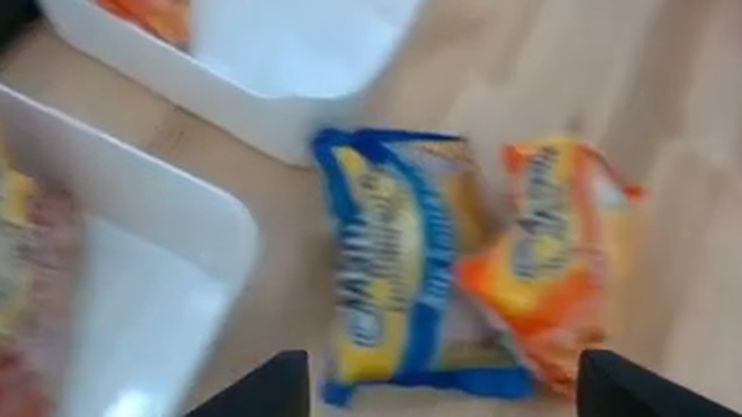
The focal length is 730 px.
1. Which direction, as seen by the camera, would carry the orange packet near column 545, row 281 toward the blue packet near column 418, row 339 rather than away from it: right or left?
left
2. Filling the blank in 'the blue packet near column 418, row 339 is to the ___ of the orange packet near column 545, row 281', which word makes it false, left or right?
right
